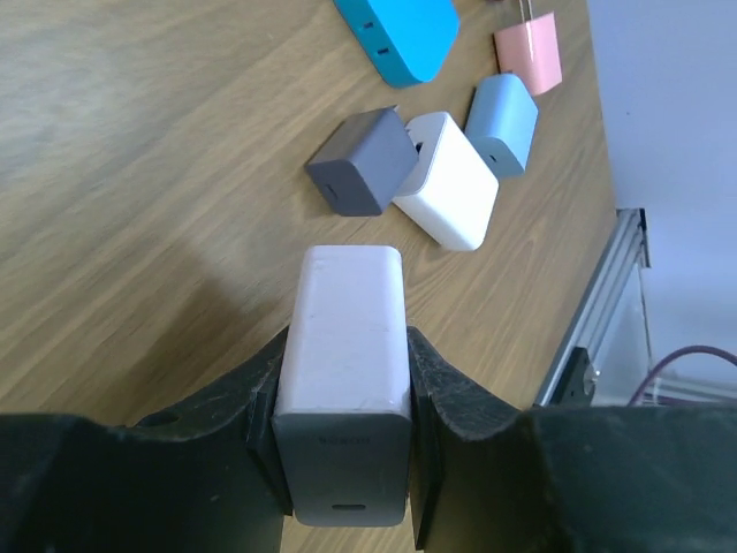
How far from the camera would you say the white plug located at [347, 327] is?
10.3 cm.
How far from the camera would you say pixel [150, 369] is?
14.1 cm.
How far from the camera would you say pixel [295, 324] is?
10.6 cm.
